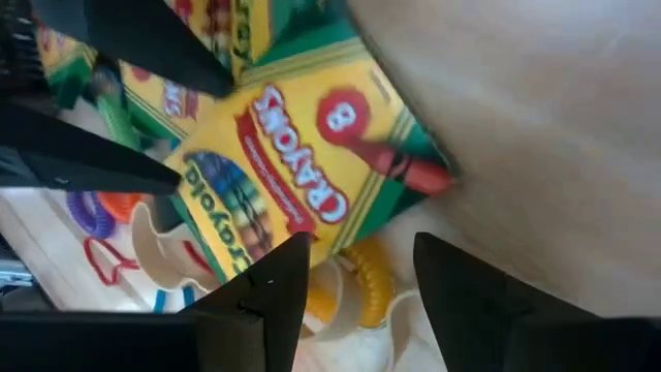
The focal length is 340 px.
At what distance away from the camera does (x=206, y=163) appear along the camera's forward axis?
12.9 centimetres

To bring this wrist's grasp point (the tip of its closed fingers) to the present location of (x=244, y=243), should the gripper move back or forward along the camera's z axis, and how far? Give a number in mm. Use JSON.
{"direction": "forward", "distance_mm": 20}

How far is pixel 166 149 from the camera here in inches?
7.09

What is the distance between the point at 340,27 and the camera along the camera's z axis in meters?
0.10

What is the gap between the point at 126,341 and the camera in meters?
0.04

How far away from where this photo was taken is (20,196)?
33.7 cm

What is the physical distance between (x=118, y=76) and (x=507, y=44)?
177 mm

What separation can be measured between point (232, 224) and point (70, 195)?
0.658 feet

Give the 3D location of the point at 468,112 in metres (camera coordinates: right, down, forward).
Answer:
(0.042, -0.023, 0.102)

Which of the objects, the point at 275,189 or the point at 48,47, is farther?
the point at 48,47

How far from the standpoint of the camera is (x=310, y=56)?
0.11 metres

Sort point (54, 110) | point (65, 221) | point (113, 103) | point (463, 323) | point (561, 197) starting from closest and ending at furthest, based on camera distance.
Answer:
point (463, 323)
point (561, 197)
point (113, 103)
point (54, 110)
point (65, 221)

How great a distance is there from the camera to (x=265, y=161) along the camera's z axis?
0.388ft

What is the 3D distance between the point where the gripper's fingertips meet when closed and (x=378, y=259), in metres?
0.02

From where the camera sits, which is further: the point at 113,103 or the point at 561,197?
the point at 113,103

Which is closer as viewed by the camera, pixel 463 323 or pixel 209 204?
pixel 463 323

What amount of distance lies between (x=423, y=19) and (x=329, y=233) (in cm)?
7.3

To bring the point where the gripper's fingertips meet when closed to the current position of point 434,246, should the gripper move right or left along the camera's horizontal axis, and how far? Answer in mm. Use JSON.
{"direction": "right", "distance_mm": 18}

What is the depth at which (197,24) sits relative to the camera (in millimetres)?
135

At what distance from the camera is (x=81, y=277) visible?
0.30m

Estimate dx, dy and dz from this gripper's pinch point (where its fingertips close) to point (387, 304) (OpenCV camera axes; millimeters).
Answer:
(11, 26, 18)

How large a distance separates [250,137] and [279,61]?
0.03 metres

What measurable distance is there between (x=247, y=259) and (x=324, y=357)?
0.07m

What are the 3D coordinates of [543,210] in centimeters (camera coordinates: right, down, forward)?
(6.2, 0.7, 9.8)

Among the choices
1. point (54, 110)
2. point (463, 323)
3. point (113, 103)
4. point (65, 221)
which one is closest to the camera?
point (463, 323)

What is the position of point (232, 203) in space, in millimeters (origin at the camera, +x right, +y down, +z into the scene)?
(-37, 6, 127)

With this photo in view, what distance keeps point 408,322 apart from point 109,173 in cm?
11.3
